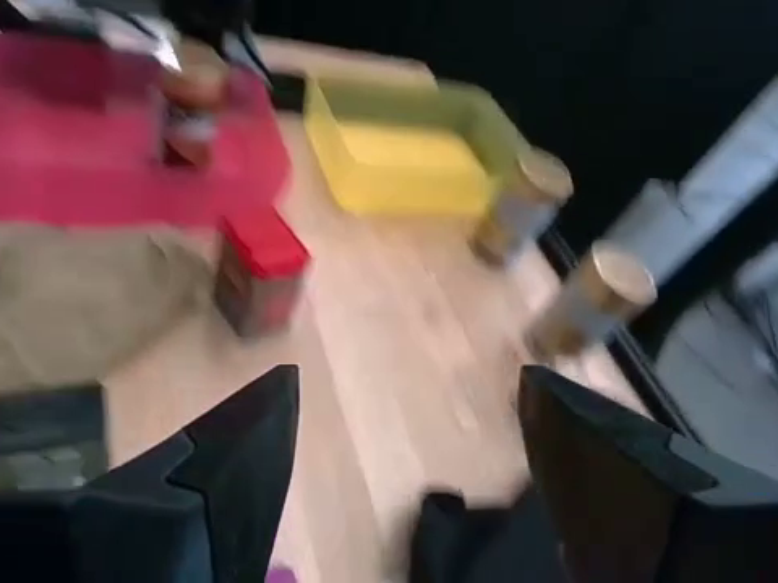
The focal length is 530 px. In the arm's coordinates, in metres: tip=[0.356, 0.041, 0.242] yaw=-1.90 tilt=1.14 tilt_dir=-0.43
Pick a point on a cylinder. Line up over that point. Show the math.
Cylinder: pixel (608, 290)
Spot straight below the gripper: below the image
Gap right in the image ≈ 0.234 m
Gap up in the image ≈ 0.235 m
Image right, in the arm's axes = (cos(yaw), sin(yaw)) = (cos(-1.90), sin(-1.90)) = (-0.323, -0.946)
Image up, in the arm's axes = (-sin(yaw), cos(yaw)) = (0.946, -0.323)
Move = gap right × image right + gap up × image up = 0.234 × (-0.323, -0.946) + 0.235 × (0.946, -0.323) = (0.147, -0.297) m
New position = tip + move = (0.356, 0.041) + (0.147, -0.297) = (0.503, -0.256) m
Distance to move = √(0.147² + (-0.297)²) = 0.331 m
Lined up to begin with (within 0.02 m)? 0.331 ≥ 0.02, so no
